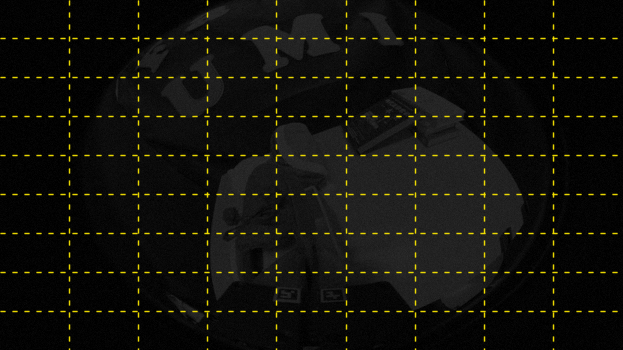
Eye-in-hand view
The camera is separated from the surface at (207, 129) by 23.5 inches.
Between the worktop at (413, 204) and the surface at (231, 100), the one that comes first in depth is the worktop at (413, 204).
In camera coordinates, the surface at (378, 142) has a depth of 18.4 inches.
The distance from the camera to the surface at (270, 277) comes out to 3.2 inches.
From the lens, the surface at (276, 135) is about 18.5 inches away.
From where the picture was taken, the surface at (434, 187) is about 13.4 inches away.
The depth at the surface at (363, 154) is 20.0 inches.
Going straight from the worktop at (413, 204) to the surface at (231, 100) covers 32.0 inches.
